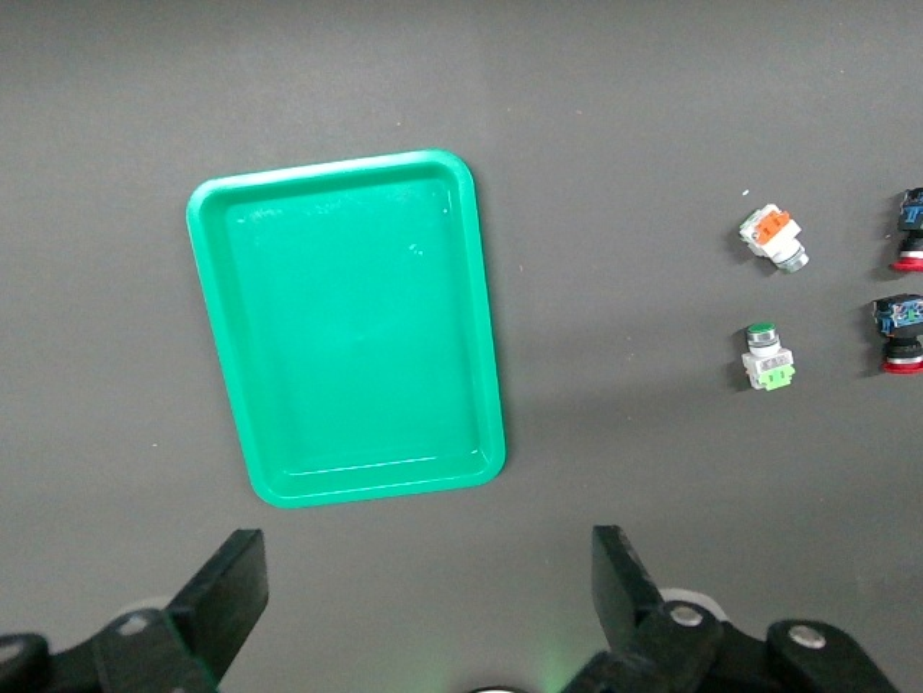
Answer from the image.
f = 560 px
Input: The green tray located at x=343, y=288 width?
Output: Best guess: 26 cm.
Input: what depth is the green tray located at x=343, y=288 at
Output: It's 55 cm away.
